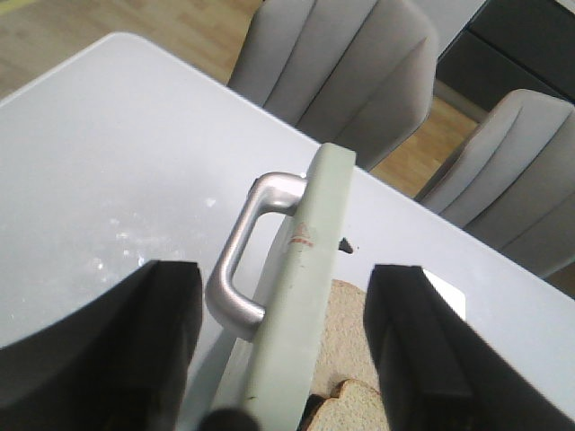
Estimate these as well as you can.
How far off is the point at <235, 375> from whoever took this picture? Measure in meters. Roughly is fine. Answer: 0.13
What's the depth to the point at <479, 373>? Measure in meters. Roughly is fine. Answer: 0.07
Depth to the point at <552, 371>, please. Measure in meters. Roughly is fine. Answer: 0.72
How much extra distance from the camera does the point at <145, 65> have compared with the point at <480, 343>? Measure in meters. Roughly is fine. Answer: 0.62
